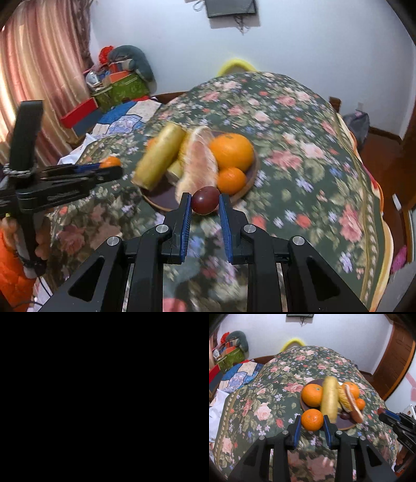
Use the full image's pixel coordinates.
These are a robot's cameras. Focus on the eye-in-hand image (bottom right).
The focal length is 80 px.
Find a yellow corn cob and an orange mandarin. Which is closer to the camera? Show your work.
Yellow corn cob: pixel (329, 402), depth ≈ 15.1 cm
Orange mandarin: pixel (312, 419), depth ≈ 10.2 cm
Compare the depths: 10.2 < 15.1
Answer: orange mandarin
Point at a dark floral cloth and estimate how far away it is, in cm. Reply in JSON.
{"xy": [271, 396], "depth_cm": 19.4}
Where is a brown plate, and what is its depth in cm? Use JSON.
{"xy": [345, 426], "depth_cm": 16.7}
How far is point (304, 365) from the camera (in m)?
0.369
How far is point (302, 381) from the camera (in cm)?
28.4
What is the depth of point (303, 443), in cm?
14.2
